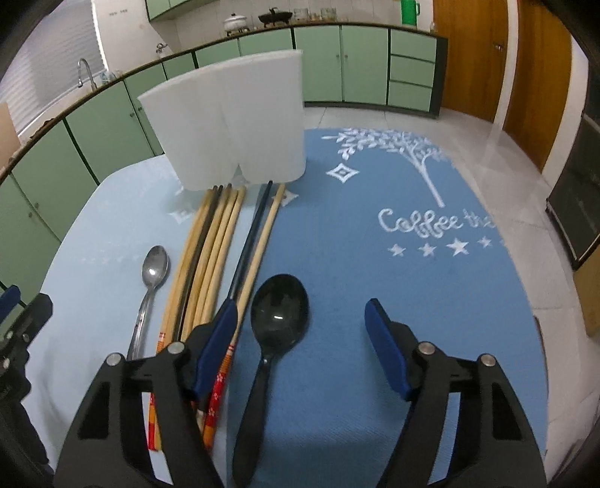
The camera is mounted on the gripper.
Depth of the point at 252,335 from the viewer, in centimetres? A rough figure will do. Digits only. 13
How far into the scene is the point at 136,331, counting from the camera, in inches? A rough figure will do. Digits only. 5
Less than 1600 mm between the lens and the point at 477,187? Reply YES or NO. YES
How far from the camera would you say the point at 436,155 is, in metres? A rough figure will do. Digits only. 0.24
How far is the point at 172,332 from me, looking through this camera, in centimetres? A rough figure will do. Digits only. 13
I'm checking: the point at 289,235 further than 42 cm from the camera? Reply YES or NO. NO
